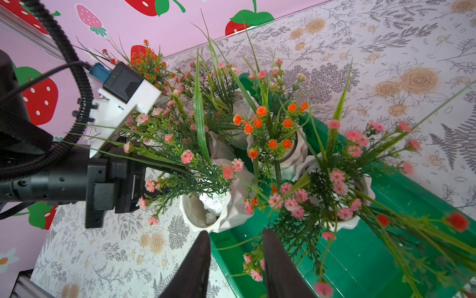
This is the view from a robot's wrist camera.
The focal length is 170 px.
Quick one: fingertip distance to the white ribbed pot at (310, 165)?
16.3 centimeters from the fingertips.
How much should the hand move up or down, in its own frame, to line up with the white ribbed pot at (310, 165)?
The gripper should go 3.2 centimeters down.
